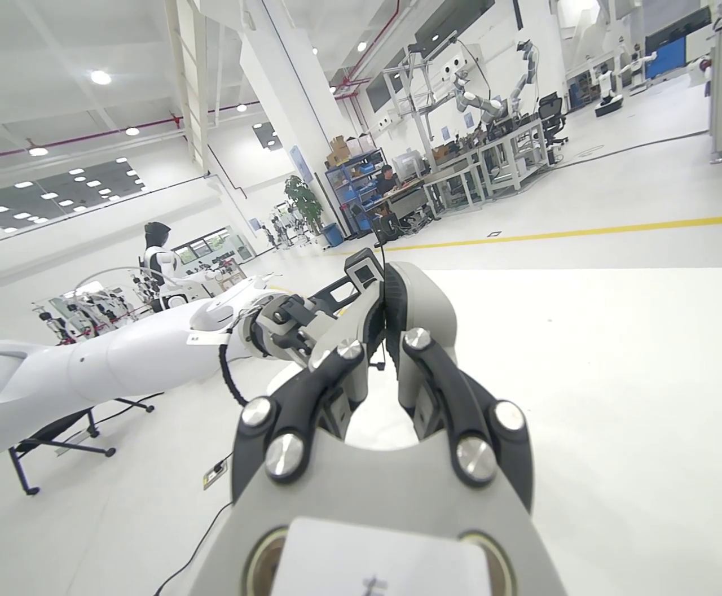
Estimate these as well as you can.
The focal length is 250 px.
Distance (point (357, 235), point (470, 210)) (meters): 2.6
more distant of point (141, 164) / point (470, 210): point (141, 164)
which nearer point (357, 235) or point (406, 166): point (406, 166)
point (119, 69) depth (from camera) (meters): 5.1
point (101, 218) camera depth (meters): 5.7
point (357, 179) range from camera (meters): 5.3
